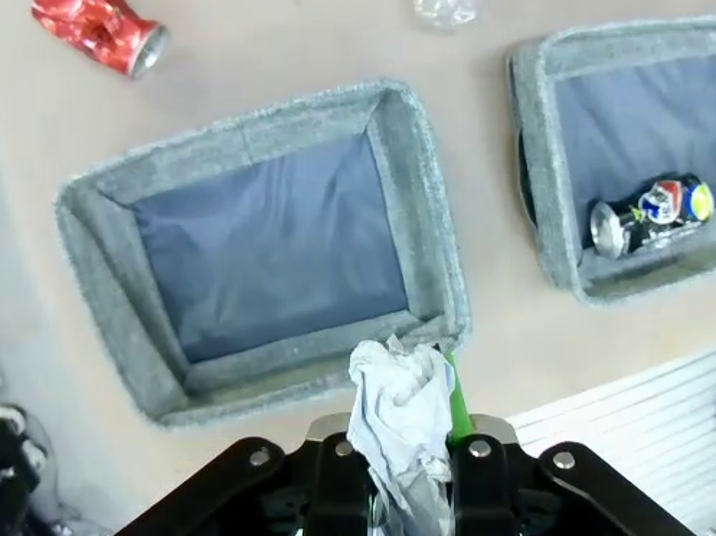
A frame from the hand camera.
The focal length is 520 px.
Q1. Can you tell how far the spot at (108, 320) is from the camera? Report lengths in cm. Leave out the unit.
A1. 38.3

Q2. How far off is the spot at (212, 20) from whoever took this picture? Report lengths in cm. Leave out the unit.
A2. 39.6

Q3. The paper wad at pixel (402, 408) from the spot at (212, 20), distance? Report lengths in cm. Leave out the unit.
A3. 39.5

